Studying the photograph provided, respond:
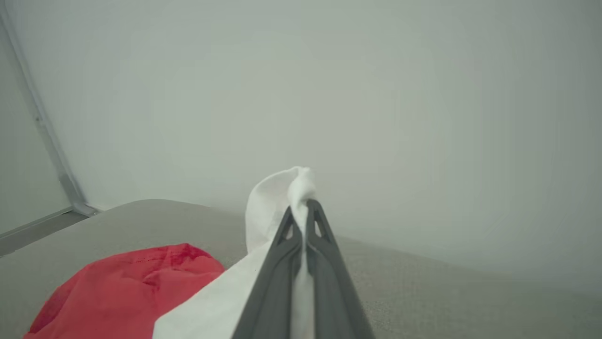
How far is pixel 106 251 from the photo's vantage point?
352 mm

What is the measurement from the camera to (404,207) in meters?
0.409

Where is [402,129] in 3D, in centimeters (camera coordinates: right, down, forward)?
(15.9, -9.0, 36.2)

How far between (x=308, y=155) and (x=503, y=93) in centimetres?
29.9

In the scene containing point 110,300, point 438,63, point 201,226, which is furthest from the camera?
point 201,226

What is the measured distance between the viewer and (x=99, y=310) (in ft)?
0.661

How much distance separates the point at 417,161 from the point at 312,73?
0.224 m

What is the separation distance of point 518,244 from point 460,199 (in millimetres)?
116

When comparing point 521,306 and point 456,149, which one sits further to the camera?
point 456,149

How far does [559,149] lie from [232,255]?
46.8 centimetres

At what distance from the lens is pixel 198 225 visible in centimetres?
41.9

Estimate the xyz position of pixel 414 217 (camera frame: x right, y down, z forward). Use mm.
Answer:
(202, 54, 408)

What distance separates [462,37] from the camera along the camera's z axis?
0.291 m

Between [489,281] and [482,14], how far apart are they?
1.081 feet

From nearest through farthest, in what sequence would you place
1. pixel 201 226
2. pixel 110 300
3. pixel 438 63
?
pixel 110 300 < pixel 438 63 < pixel 201 226

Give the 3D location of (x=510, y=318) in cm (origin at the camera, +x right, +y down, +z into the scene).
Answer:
(21.7, 13.6, 22.7)

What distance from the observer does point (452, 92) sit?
31.8 cm

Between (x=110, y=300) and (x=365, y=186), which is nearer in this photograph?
(x=110, y=300)

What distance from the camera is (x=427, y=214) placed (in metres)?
0.397

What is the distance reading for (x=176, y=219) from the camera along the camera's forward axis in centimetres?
44.4

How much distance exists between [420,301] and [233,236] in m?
0.281

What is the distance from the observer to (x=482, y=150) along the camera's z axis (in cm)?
33.0

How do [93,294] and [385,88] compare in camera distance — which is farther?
[385,88]
